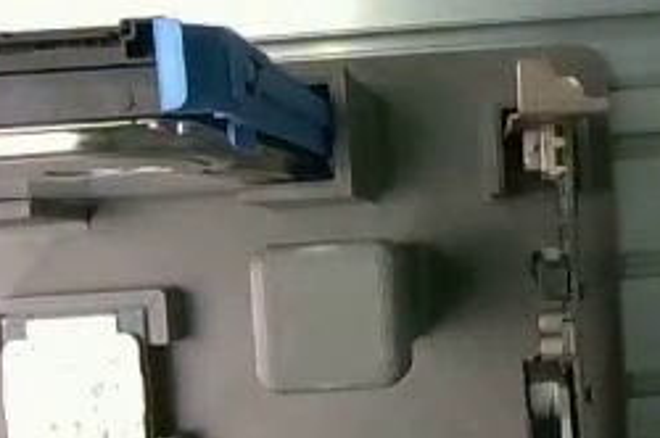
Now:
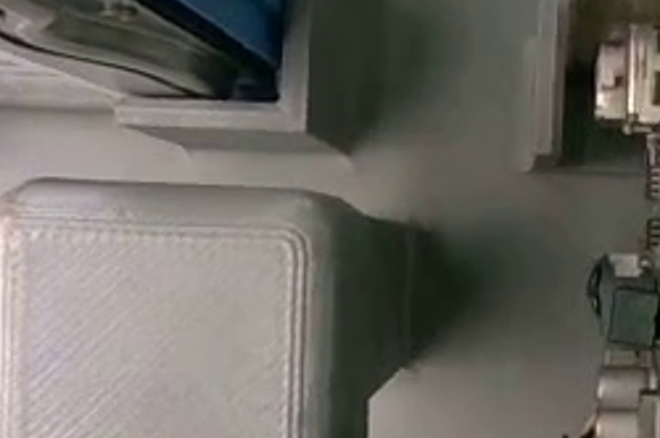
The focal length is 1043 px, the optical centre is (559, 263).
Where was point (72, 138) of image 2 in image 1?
[199, 210]
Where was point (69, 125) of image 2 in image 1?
[197, 202]
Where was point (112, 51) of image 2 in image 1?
[248, 168]
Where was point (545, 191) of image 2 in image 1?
[499, 212]
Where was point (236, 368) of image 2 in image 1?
[357, 310]
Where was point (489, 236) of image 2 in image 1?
[470, 245]
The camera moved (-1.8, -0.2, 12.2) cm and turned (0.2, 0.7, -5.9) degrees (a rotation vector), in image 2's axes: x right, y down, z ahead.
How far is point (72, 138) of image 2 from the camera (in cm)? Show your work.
In image 1: (199, 210)
Lens distortion: small
Corrected for the turn = (199, 210) rotated by (-0.2, -0.7, 5.9) degrees = (192, 176)
Parallax in x = 192 - 72 = 120 px
Pixels from centre = 192 - 559 = -367 px
Depth = (focal length * move right - pixels from centre * move ahead) / parallax = (1043 * (-1.8) - (-367) * 12.2) / 120 = (-1877.4 - (-4477.4)) / 120 = 2600 / 120 = 21.7 cm
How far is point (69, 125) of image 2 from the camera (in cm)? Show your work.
In image 1: (197, 202)
Lens distortion: small
Corrected for the turn = (197, 202) rotated by (-0.2, -0.7, 5.9) degrees = (191, 168)
Parallax in x = 191 - 69 = 122 px
Pixels from centre = 191 - 559 = -368 px
Depth = (focal length * move right - pixels from centre * move ahead) / parallax = (1043 * (-1.8) - (-368) * 12.2) / 122 = (-1877.4 - (-4489.6)) / 122 = 2612.2 / 122 = 21.4 cm
